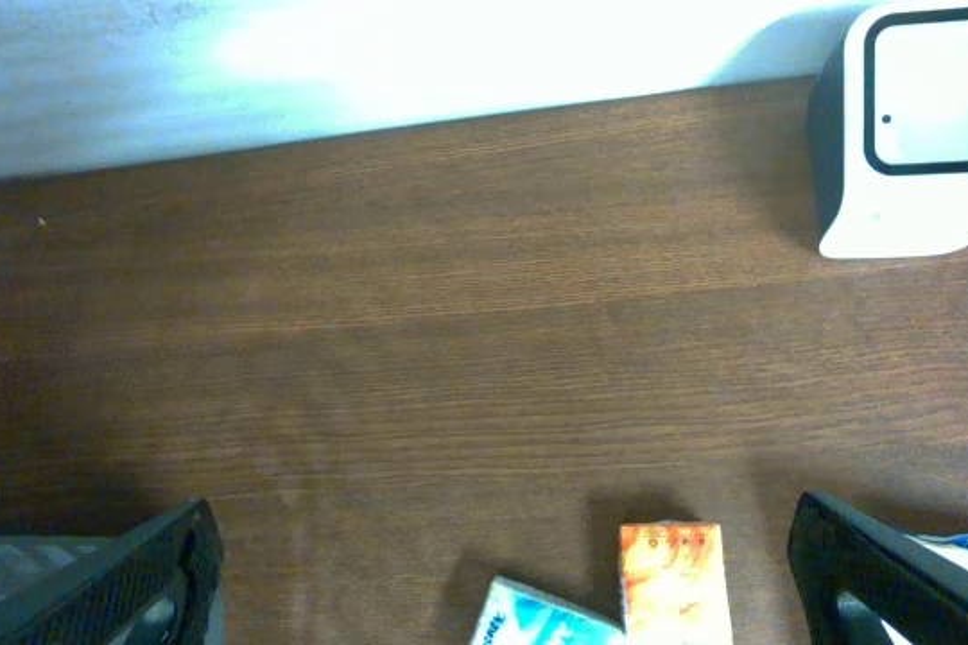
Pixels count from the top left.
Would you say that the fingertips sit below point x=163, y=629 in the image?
no
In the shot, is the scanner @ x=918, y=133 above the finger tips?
yes
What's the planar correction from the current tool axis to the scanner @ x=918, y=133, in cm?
22.1 cm right and 2.8 cm up
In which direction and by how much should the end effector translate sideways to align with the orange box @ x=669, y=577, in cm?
8.4 cm right
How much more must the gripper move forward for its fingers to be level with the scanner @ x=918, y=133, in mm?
254 mm
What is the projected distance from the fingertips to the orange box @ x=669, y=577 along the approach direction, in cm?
14.3 cm
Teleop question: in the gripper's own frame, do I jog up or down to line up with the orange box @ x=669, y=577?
down
